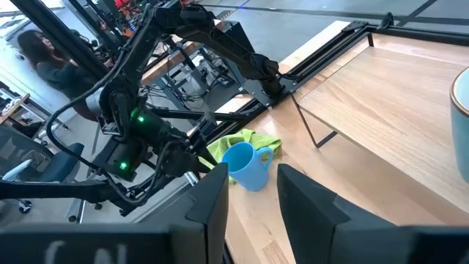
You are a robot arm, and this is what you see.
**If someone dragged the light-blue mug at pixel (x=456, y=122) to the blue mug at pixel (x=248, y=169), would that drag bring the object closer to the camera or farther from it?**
farther

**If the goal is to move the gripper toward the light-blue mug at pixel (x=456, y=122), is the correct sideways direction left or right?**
right

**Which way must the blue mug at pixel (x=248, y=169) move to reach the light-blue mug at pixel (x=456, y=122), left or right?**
right

